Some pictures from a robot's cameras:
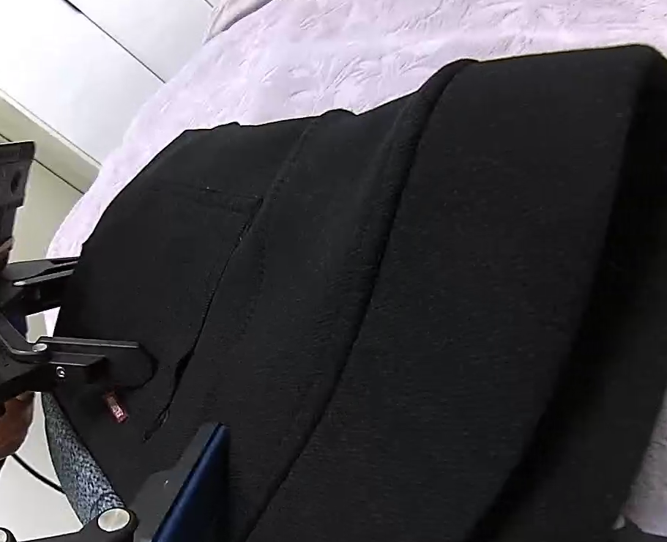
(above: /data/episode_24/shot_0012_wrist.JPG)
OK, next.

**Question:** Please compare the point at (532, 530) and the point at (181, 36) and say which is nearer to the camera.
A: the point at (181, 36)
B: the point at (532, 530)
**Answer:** B

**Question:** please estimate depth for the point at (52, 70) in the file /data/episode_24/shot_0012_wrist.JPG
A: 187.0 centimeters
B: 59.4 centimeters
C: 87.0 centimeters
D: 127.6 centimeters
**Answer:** D

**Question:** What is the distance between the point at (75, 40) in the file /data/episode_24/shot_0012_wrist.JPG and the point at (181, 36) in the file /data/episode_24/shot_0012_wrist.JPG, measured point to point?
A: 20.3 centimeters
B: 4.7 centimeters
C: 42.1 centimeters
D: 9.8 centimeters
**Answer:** C

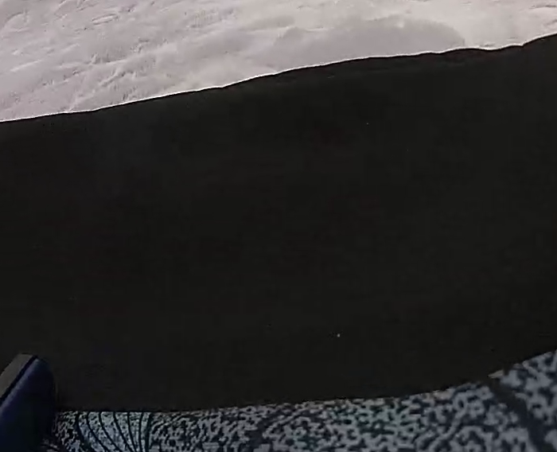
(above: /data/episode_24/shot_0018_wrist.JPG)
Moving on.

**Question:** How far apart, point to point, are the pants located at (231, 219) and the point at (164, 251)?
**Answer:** 1.9 centimeters

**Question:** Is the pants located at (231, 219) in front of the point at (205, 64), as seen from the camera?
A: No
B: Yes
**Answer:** B

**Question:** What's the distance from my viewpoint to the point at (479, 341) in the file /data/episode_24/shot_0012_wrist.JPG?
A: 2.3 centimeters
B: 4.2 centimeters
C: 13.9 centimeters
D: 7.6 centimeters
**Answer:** D

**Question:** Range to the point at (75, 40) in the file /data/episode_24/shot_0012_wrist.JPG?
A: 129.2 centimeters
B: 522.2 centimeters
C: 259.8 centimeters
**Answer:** A

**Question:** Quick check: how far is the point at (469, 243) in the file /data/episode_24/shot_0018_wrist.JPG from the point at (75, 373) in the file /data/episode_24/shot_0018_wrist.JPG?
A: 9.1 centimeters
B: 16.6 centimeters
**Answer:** A

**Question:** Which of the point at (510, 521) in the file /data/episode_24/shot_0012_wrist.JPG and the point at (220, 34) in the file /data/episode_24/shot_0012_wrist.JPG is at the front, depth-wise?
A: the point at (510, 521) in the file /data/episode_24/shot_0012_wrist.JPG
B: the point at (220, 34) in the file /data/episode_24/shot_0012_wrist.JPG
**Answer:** A

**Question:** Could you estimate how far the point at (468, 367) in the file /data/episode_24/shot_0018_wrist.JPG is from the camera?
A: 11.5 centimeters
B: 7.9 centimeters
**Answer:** B

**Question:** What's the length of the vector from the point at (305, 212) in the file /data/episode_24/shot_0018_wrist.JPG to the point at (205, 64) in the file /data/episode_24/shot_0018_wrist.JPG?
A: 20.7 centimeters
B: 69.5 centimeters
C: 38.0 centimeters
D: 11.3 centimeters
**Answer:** D

